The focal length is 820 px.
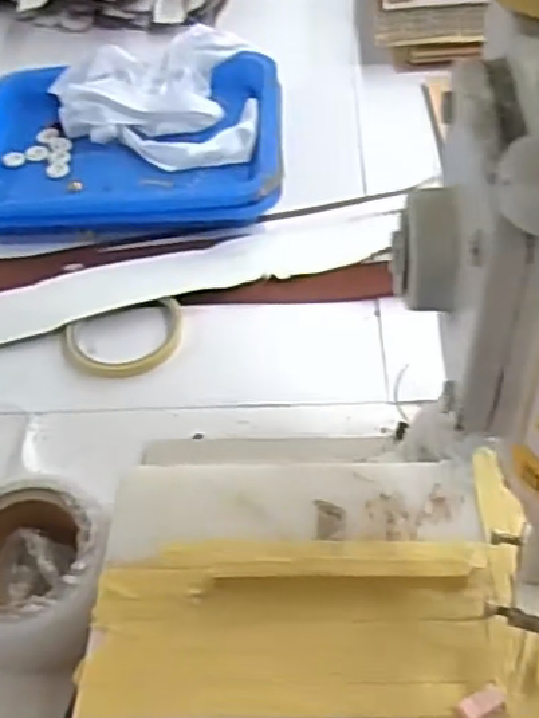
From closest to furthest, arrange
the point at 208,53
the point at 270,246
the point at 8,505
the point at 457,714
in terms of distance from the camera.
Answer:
the point at 457,714
the point at 8,505
the point at 270,246
the point at 208,53

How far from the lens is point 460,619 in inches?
15.85

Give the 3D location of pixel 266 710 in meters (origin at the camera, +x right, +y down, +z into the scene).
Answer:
(-0.002, 0.171, 0.394)

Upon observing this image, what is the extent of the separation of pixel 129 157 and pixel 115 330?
185mm

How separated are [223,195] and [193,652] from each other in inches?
15.24

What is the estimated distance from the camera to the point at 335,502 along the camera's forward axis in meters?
0.45

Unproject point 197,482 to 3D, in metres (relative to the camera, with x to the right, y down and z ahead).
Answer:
(-0.041, 0.071, 0.466)

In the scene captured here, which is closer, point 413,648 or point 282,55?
point 413,648

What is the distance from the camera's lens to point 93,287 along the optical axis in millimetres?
644

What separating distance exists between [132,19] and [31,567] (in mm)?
634

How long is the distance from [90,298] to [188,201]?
11.6 cm

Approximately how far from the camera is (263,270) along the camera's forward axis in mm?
645

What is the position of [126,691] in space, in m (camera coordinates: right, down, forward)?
(-0.070, 0.163, 0.398)

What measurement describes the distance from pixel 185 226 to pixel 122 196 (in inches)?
2.47

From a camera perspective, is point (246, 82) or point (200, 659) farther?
point (246, 82)

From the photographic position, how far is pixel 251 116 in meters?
0.73

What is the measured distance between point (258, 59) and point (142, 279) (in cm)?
26.3

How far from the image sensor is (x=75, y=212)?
699 mm

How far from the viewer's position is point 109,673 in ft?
1.31

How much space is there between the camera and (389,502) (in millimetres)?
449

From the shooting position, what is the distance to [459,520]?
0.44 meters

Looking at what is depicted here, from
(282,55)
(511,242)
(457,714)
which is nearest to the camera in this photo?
(511,242)
